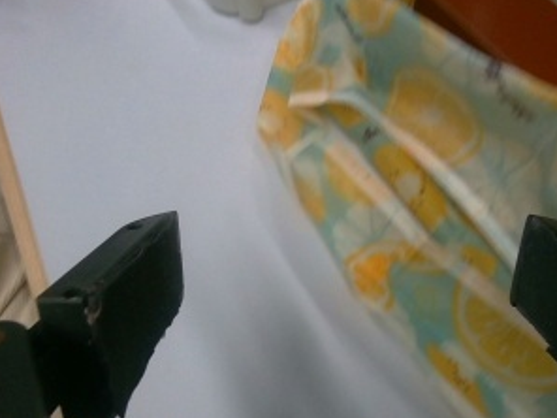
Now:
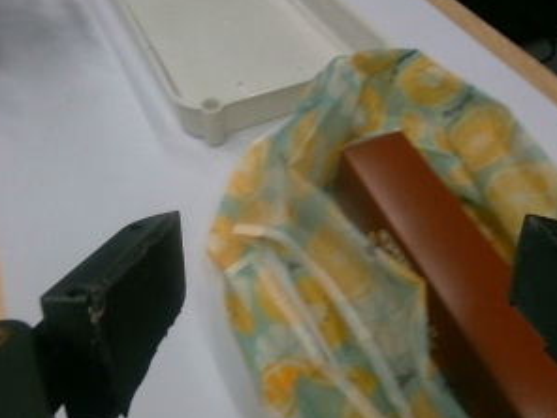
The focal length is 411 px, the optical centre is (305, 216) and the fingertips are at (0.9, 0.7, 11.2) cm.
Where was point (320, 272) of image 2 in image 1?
[406, 137]
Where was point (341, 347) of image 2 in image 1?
[446, 222]
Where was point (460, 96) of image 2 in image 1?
out of view
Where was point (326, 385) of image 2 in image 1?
[431, 269]
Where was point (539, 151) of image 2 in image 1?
out of view
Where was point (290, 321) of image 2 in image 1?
[374, 198]
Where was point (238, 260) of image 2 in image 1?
[297, 140]
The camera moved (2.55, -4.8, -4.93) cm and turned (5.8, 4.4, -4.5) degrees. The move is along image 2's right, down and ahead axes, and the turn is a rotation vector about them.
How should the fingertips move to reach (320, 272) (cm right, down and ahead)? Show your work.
In image 1: (406, 137)
Lens distortion: small
With the camera's turn undone = (406, 137) rotated by (-5.8, -4.4, 4.5) degrees = (376, 187)
Shift in y = 187 − 272 = -85 px
Pixels from centre = 187 − 216 = -29 px
Depth = (focal length × move down − pixels from centre × move ahead) ÷ shift = (411 × (-4.8) − (-29) × (-4.93)) ÷ (-85) = (-1972.8 − 142.97) ÷ (-85) = -2115.77 ÷ (-85) = 24.9 cm
Right of the camera = (x − centre x) × depth ÷ focal length = (320 − 305) × 24.9 ÷ 411 = 0.9 cm
Down from the camera = (y − centre y) × depth ÷ focal length = (272 − 216) × 24.9 ÷ 411 = 3.4 cm
Offset = (right, down, depth) − fingertips = (0.9, 3.4, 24.9) − (0.9, 0.7, 11.2) = (0.0, 2.7, 13.7) cm
Is that point where the fingertips would close? no
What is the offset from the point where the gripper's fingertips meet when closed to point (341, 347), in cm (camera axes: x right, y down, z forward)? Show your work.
In image 1: (446, 222)
Lens distortion: small
With the camera's turn undone = (446, 222) rotated by (-5.8, -4.4, 4.5) degrees = (410, 273)
Shift in y = 273 − 347 = -74 px
Pixels from centre = 273 − 216 = 57 px
Depth = (focal length × move down − pixels from centre × move ahead) ÷ shift = (411 × (-4.8) − 57 × (-4.93)) ÷ (-74) = (-1972.8 − (-281.01)) ÷ (-74) = -1691.79 ÷ (-74) = 22.9 cm
Right of the camera = (x − centre x) × depth ÷ focal length = (341 − 305) × 22.9 ÷ 411 = 2.0 cm
Down from the camera = (y − centre y) × depth ÷ focal length = (347 − 216) × 22.9 ÷ 411 = 7.3 cm
Offset = (right, down, depth) − fingertips = (2.0, 7.3, 22.9) − (0.9, 0.7, 11.2) = (1.1, 6.6, 11.7) cm
Is that point where the fingertips would close? no
